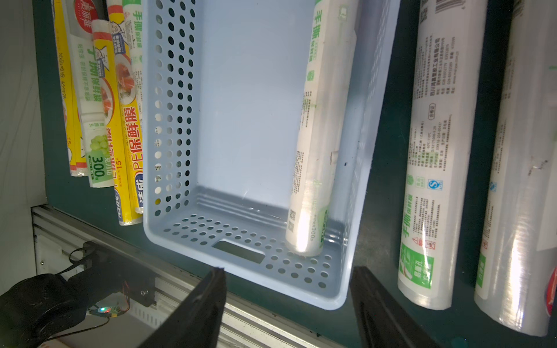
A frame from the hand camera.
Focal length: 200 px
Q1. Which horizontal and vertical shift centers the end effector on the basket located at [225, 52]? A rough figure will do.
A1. About 0.09 m left and 0.10 m up.

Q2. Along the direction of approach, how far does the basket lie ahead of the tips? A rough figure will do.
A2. 0.25 m ahead.

